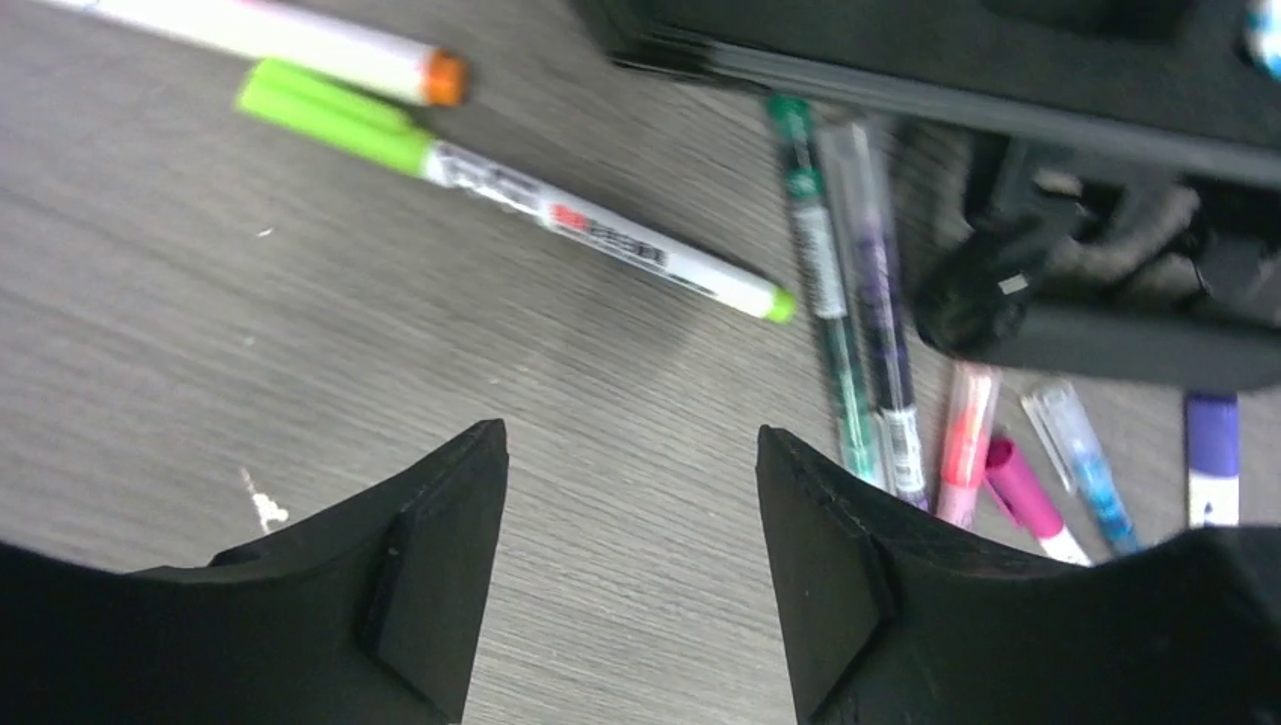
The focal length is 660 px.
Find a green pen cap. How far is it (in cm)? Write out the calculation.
Position in the image: (286, 97)
Endpoints: (327, 142), (347, 90)
Apparent size = √((347 - 327)² + (142 - 90)²) = 56 px
Real size ≈ 1.2 cm
Distance from the camera = focal length × real size / apparent size = 660 × 1.2 / 56 = 14.1 cm
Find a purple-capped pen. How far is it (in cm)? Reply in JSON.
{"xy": [1212, 408], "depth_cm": 20.5}
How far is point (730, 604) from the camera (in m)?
0.22
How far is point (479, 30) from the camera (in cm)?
14.9
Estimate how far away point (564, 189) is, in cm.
16.5
